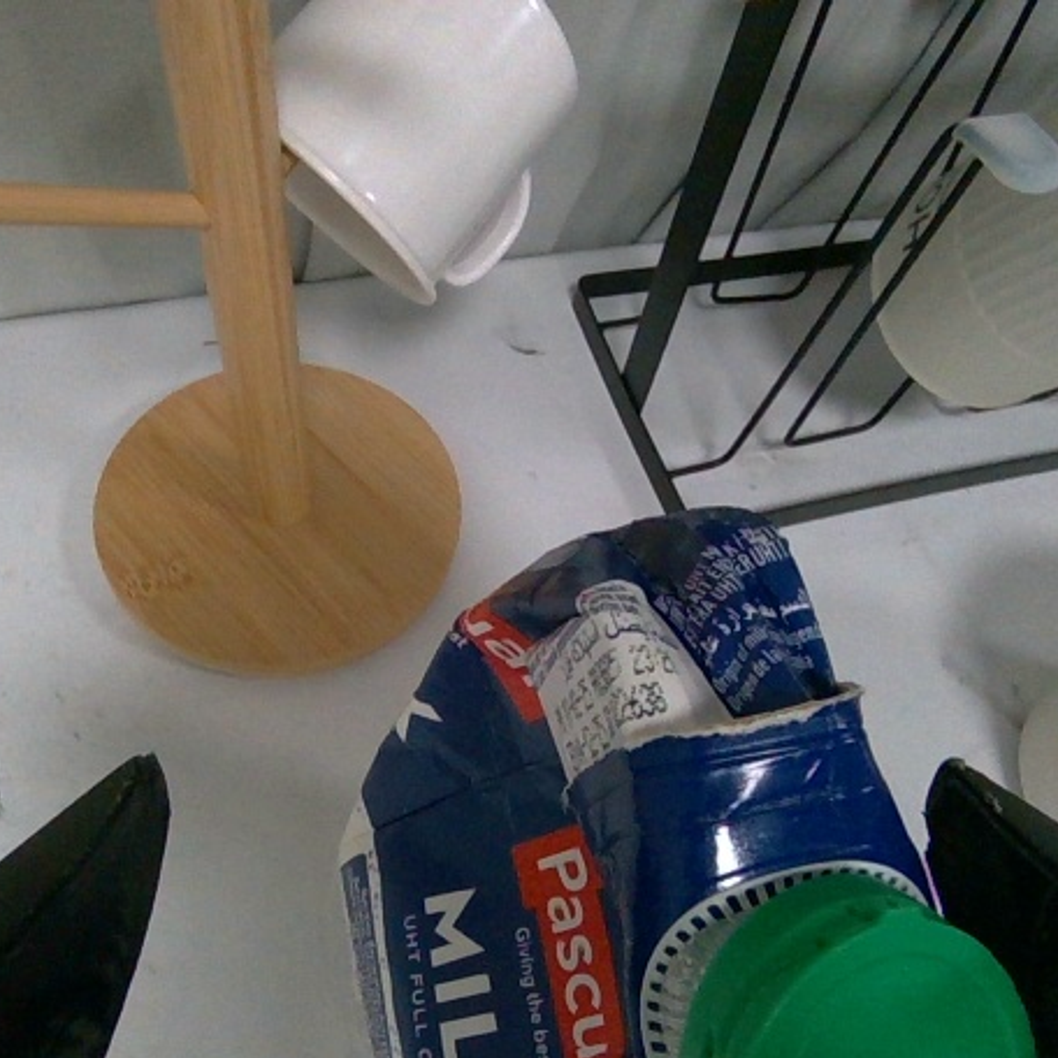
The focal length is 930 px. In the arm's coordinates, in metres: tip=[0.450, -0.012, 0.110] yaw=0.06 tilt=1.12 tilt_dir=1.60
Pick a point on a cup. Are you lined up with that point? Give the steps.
Cup: at (423, 105)
Spot straight below the gripper: (472, 897)
Offset right in the image ≈ -0.014 m
Offset up in the image ≈ 0.170 m
Image right, in the arm's axes = (cos(yaw), sin(yaw)) = (cos(0.06), sin(0.06)) = (0.998, 0.060)
Image up, in the arm's axes = (-sin(yaw), cos(yaw)) = (-0.060, 0.998)
Move = offset right * image right + offset up * image up = -0.014 * (0.998, 0.060) + 0.170 * (-0.060, 0.998) = (-0.024, 0.169) m
New position = tip + move = (0.450, -0.012) + (-0.024, 0.169) = (0.426, 0.157) m
Distance to move = sqrt((-0.024)^2 + 0.169^2) = 0.171 m
Lined up (within 0.02 m)? 0.171 >= 0.02, so no
